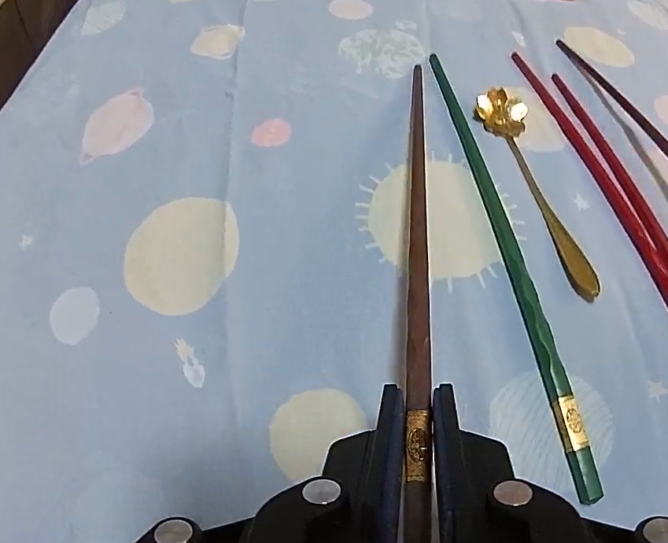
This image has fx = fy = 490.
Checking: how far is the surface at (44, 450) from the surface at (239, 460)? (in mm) 79
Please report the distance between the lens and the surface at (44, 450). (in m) 0.149
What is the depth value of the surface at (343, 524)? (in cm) 7.1
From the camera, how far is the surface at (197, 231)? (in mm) 195
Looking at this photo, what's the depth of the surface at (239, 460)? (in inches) 5.9
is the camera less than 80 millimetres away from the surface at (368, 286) no
